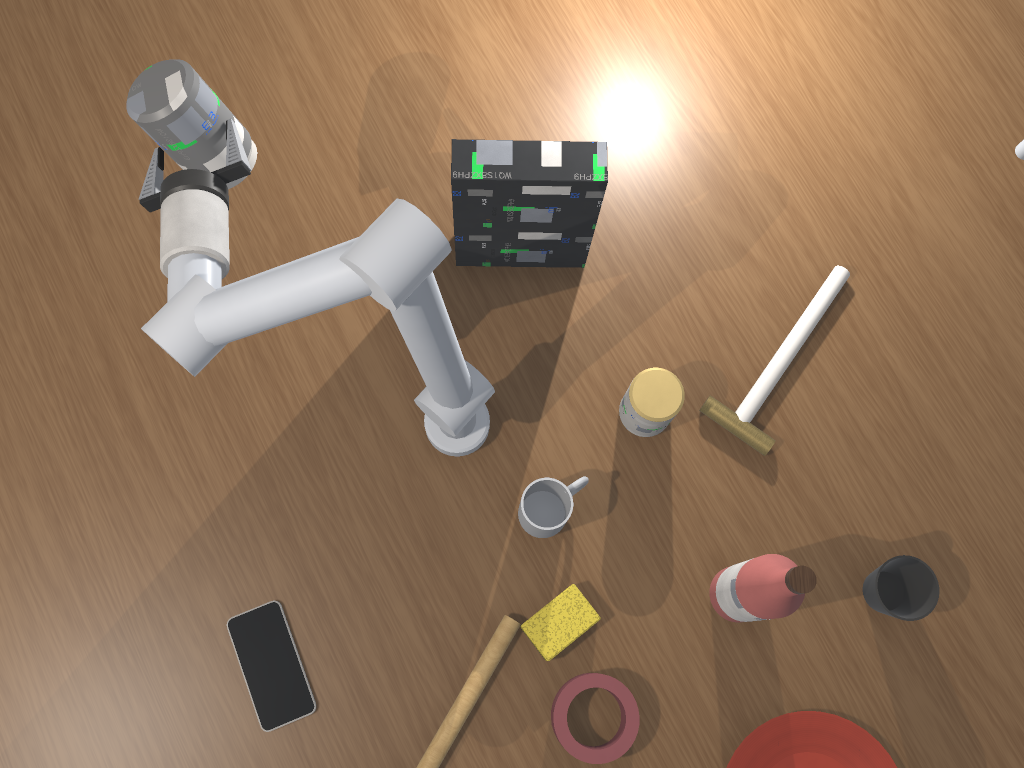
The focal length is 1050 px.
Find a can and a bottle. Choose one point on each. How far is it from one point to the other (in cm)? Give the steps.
Can: at (651, 402), depth ≈ 138.0 cm
Bottle: at (761, 588), depth ≈ 121.8 cm
Gap across the image ≈ 23.9 cm
Depth gap = 138.0 − 121.8 = 16.2 cm
Total distance = √(gap across the image² + depth gap²) = √(23.9² + 16.2²) = 28.9 cm
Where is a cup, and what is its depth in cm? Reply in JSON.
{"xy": [902, 588], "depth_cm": 143.6}
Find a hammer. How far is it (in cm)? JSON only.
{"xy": [774, 370], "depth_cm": 148.5}
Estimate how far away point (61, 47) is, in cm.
160.5
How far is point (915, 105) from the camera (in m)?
1.624
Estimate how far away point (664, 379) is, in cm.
138.9
